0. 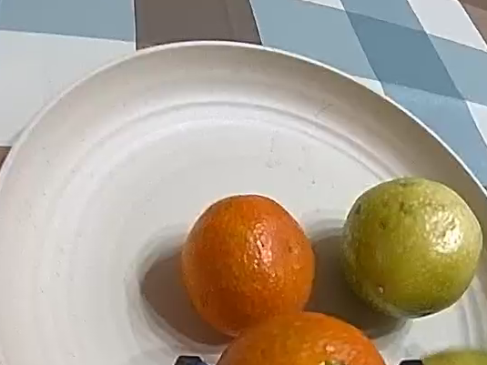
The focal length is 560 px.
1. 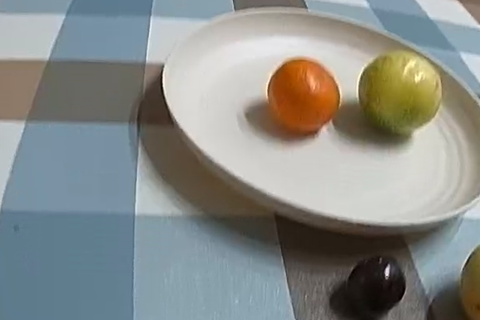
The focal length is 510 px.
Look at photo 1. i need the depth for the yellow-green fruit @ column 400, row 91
roughly 32.8 cm

